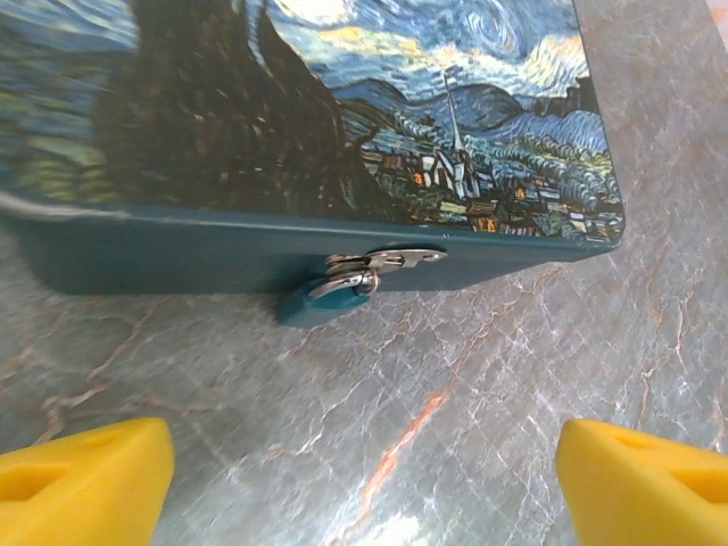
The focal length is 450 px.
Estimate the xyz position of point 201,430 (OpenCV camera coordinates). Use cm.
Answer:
(-4.8, 4.8, 13.8)

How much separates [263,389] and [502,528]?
0.391ft

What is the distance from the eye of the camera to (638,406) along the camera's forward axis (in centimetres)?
25.2

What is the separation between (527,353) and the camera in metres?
0.218

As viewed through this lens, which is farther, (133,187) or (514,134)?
(514,134)

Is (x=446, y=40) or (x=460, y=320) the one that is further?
(x=460, y=320)

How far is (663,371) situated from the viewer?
0.274m

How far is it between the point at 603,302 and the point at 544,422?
9.0 centimetres

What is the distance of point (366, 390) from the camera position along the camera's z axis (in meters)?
0.170

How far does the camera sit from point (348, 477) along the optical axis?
0.158m

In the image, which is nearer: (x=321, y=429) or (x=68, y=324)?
(x=68, y=324)

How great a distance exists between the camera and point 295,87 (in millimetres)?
94

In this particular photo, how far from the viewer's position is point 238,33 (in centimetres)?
9.0

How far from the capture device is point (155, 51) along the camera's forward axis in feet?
0.264

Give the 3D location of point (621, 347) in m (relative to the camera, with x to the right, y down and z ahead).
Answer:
(0.153, 0.043, 0.258)

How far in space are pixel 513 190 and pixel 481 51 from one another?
0.143 feet

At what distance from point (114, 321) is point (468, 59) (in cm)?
12.8

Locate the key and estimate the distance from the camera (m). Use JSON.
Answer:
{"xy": [321, 303], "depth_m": 0.137}
